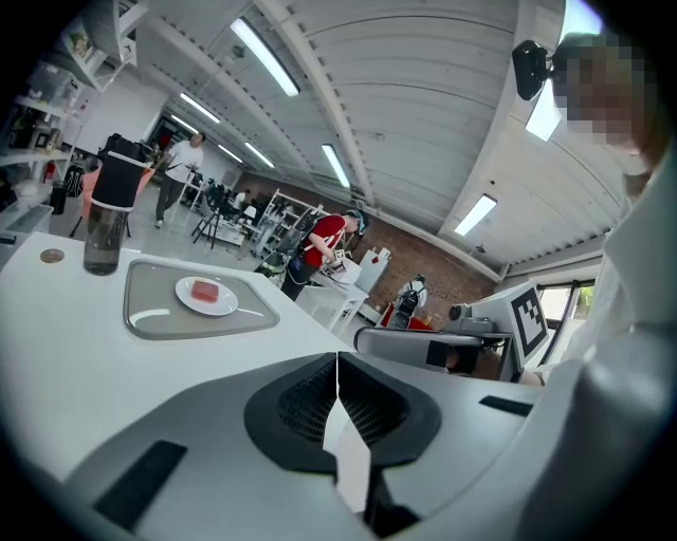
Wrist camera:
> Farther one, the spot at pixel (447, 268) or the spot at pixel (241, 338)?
The spot at pixel (447, 268).
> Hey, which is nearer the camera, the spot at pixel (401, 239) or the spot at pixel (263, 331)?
That would be the spot at pixel (263, 331).
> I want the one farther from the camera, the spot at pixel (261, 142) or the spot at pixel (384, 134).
Looks like the spot at pixel (261, 142).
